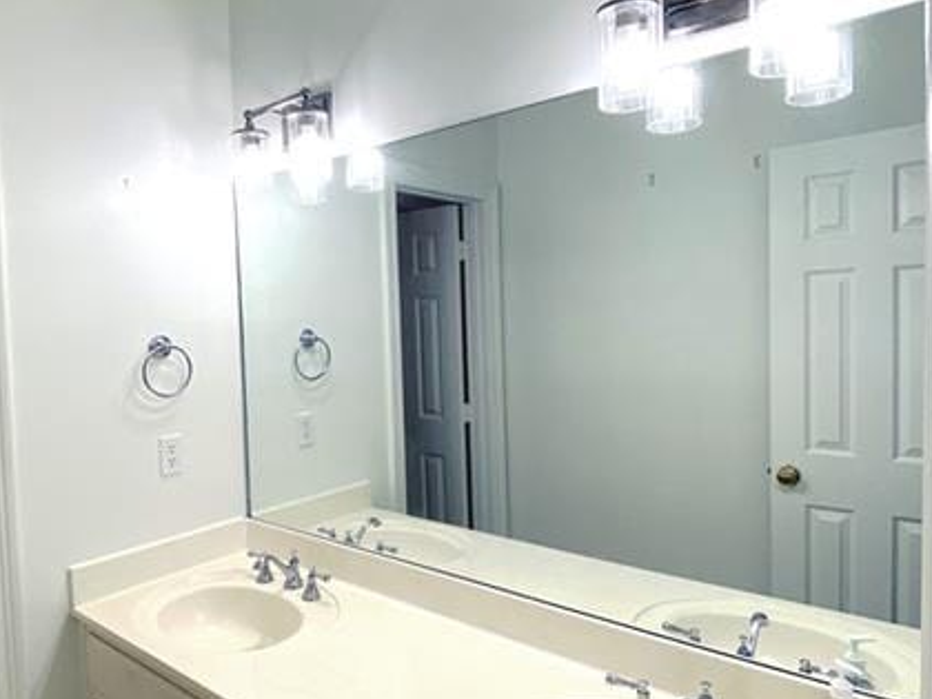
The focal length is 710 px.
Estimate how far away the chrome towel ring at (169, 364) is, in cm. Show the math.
Opposite edges: (165, 335), (165, 401)
Real size ~ 18.4 cm
Apparent size = 401 - 335 = 66 px
Distance = focal length * real size / apparent size = 710 * 18.4 / 66 = 197.9 cm
